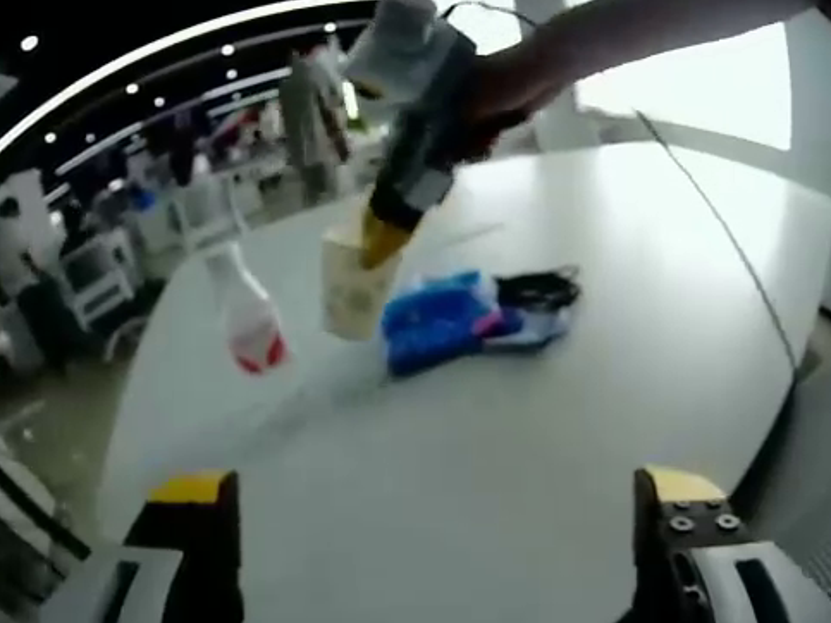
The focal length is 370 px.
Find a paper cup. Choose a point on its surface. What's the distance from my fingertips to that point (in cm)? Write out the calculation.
Where the fingertips would meet: at (424, 463), depth ≈ 12.4 cm
Paper cup: at (353, 291), depth ≈ 29.4 cm
Ahead = object depth - fingertip depth = 29.4 - 12.4 = 17.0 cm
Right of the fingertips ≈ -6.1 cm
Down from the fingertips ≈ -7.6 cm
Straight-line distance = √(ahead² + right² + down²) = √(17.0² + (-6.1)² + (-7.6)²) = 19.6 cm
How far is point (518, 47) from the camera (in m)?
0.196
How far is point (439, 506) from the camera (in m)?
0.242
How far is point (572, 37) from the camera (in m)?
0.181
